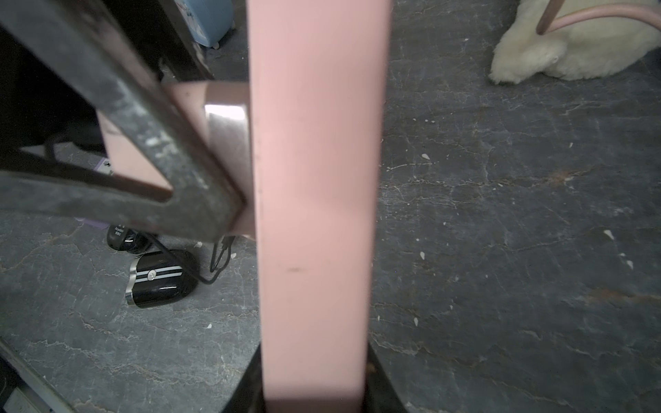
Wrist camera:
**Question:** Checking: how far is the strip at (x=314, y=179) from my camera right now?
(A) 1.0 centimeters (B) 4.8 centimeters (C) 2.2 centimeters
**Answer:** (B)

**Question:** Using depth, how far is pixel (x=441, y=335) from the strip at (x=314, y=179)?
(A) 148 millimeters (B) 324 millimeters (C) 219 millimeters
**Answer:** (C)

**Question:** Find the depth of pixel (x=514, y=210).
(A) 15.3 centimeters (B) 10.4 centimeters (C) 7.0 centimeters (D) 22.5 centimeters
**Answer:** (D)

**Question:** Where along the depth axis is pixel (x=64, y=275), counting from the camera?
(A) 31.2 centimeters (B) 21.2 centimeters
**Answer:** (A)

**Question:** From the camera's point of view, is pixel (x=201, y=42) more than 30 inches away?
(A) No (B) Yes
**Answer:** (A)

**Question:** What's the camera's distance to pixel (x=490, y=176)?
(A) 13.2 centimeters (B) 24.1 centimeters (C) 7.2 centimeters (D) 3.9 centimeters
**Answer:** (B)

